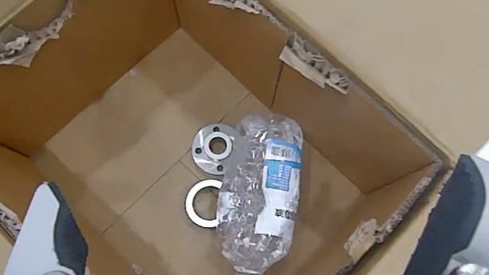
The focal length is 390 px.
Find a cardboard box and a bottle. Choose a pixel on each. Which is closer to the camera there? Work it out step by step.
Cardboard box: pixel (48, 27), depth: about 30.0 cm
Bottle: pixel (258, 199), depth: about 35.9 cm
Depths: 30.0 < 35.9
Answer: cardboard box
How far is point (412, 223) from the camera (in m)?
0.254
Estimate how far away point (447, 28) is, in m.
0.265
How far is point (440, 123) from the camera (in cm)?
26.0
